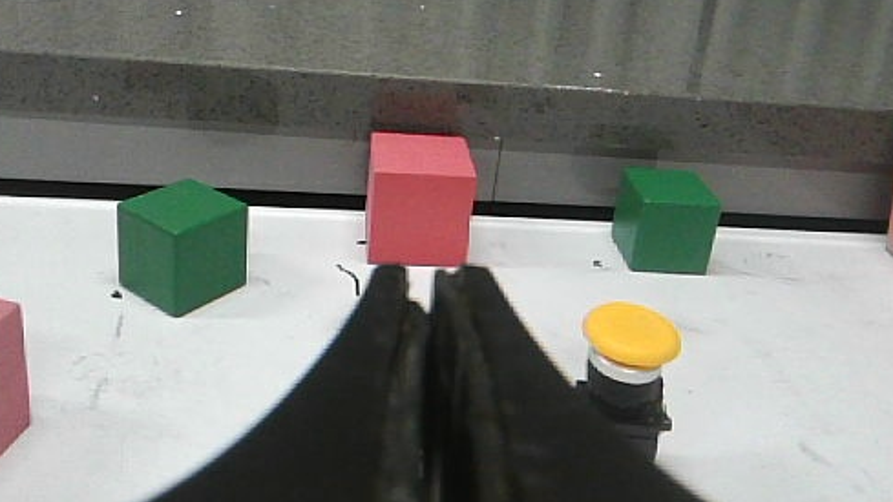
Putting the button seen at (629, 334) and the green cube seen at (181, 230) in a lunchbox without changing their sideways order in the image, on which side does the button seen at (629, 334) end up: right or left?
a: right b: left
-> a
In a Cartesian frame with y pointing up over the image, would subtracting the y of the button seen at (629, 334) from the y of the green cube seen at (181, 230) give a positive or negative number?
a: positive b: negative
-> a
Is the green cube seen at (181, 230) neither left of the centre nor in the exact middle of the photo?
a: yes b: no
-> b
